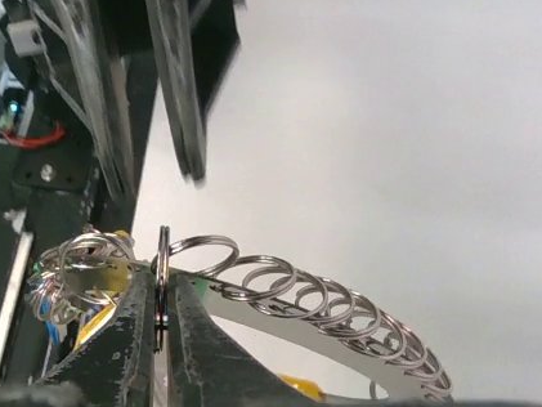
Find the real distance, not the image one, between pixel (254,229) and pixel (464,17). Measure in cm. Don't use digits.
thirty-six centimetres
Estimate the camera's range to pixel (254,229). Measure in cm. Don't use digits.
fifty-one centimetres
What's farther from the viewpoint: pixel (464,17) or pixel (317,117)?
pixel (464,17)
